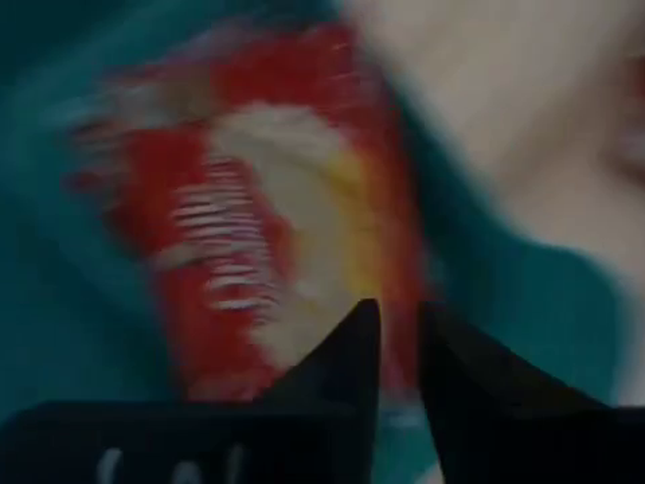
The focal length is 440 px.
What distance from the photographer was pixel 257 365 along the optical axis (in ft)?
0.581

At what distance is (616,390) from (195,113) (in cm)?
18.7

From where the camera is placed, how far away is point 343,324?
87mm

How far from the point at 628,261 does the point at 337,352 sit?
0.897 ft

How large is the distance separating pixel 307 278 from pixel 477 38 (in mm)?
182

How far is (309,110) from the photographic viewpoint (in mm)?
177

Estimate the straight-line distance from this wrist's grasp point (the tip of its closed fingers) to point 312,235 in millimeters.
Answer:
77

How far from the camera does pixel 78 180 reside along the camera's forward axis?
0.221m

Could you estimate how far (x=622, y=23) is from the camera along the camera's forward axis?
0.852 ft

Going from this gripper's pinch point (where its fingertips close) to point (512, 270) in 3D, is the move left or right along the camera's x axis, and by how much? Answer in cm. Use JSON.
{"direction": "right", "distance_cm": 5.9}

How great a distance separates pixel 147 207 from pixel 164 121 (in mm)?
36

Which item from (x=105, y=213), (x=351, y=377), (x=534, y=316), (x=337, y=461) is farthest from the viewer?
(x=105, y=213)

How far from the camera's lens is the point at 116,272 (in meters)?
0.223

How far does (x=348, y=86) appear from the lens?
17.4 centimetres

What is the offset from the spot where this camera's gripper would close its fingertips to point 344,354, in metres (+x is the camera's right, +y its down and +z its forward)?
(-0.017, -0.001, -0.035)

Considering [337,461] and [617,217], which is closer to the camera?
[337,461]

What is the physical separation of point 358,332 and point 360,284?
0.096 metres

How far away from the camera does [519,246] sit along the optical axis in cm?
17.0

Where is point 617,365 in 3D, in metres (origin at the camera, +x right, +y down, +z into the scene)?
(0.098, 0.041, 0.135)

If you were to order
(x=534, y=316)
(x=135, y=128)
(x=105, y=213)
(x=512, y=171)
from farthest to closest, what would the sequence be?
(x=512, y=171), (x=105, y=213), (x=135, y=128), (x=534, y=316)

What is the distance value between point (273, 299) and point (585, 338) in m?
0.118

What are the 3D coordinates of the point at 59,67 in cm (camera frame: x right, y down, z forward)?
(-12.5, -8.3, 22.0)

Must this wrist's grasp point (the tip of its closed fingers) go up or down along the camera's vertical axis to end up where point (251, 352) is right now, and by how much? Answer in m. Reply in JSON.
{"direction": "down", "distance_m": 0.024}

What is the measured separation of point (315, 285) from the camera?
0.177m

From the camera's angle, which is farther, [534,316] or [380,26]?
[380,26]

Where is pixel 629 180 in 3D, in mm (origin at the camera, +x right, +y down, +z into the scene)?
(198, -40, 262)

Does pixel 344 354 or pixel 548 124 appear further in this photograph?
pixel 548 124
